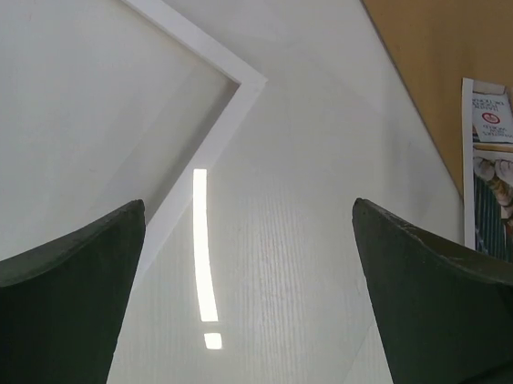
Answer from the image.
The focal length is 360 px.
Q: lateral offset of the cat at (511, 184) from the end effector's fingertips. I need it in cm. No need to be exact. Probably 33 cm to the right.
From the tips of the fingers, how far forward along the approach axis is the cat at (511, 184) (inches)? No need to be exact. 7 in in the pointing direction.
